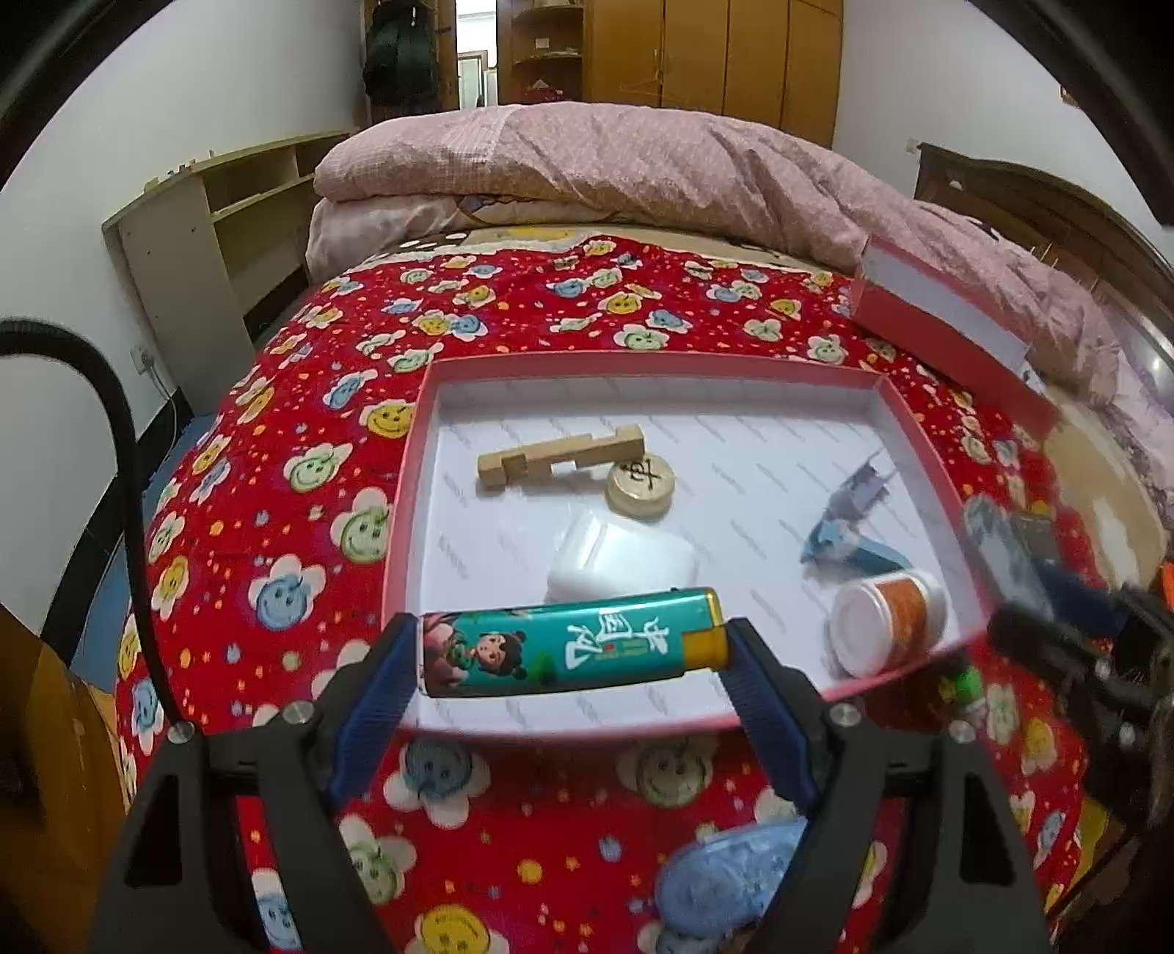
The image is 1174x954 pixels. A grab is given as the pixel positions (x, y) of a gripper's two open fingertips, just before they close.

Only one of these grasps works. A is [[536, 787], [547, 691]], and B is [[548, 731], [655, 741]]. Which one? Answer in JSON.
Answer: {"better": "A", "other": "too_narrow"}

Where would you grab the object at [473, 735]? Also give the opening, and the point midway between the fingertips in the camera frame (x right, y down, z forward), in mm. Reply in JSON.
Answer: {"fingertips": [[572, 704], [574, 773]], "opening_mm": 26, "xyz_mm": [2, 84, 143]}

